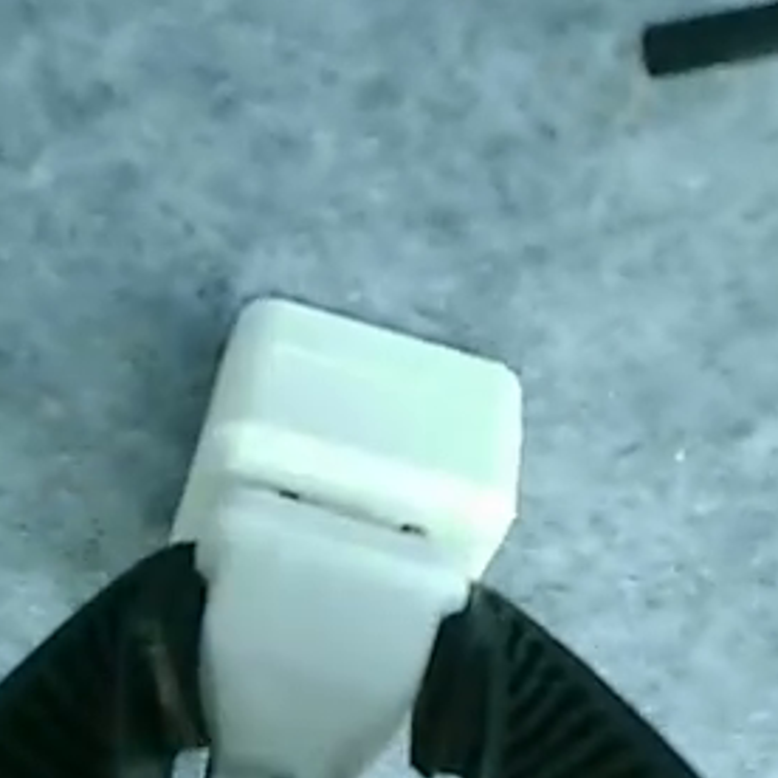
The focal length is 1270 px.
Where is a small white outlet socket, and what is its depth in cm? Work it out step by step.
Pixel: (353, 418)
Edge pixels: (209, 413), (517, 503)
Size in the image = √((517 - 209)² + (503 - 413)²) = 321 px
Actual size ≈ 2.8 cm
Distance from the camera = focal length × actual size / size in the image = 1270 × 2.8 / 321 = 11.1 cm
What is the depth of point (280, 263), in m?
0.114
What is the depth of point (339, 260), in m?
0.113
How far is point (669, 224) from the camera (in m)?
0.106
